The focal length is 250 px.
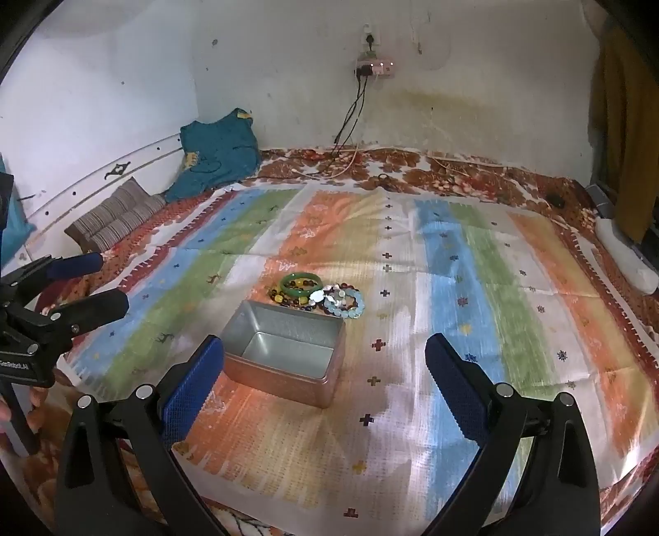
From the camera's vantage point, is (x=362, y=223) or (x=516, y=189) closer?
(x=362, y=223)

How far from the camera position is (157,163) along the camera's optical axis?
90.8cm

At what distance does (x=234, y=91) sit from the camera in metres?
1.000

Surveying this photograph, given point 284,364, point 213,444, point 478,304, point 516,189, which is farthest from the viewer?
point 516,189

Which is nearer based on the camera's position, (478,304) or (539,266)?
(478,304)

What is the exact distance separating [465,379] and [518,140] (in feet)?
3.994

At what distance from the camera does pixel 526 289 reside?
40.1 centimetres

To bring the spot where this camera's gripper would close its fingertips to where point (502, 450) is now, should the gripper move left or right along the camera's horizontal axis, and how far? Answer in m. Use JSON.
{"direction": "right", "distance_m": 0.045}

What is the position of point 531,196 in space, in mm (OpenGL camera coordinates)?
(792, 286, -722)

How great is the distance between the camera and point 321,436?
9.22 inches

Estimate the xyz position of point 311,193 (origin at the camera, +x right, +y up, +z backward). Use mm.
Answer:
(-55, 243, -777)

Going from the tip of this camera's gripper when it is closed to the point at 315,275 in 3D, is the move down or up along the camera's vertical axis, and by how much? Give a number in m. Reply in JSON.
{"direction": "up", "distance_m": 0.027}

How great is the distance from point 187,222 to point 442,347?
79.4 cm

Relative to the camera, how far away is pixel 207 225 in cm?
66.0

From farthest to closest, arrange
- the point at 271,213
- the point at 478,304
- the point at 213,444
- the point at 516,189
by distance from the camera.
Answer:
the point at 516,189 > the point at 271,213 > the point at 478,304 > the point at 213,444

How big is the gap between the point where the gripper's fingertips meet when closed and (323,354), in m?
0.210

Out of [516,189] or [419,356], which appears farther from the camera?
[516,189]

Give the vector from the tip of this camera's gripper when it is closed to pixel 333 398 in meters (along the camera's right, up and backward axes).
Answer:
(0.004, -0.117, -0.147)

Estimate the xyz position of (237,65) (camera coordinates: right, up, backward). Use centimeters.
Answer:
(-46.1, 103.1, -90.5)

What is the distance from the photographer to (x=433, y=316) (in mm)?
375

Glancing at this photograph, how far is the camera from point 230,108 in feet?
3.471

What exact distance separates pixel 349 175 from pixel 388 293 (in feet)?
2.011

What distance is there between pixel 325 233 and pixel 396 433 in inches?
17.73

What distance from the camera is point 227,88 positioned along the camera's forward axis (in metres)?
0.993

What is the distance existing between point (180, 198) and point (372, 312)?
87.1 cm

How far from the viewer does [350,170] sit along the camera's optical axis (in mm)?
920

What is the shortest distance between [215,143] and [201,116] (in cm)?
34.2
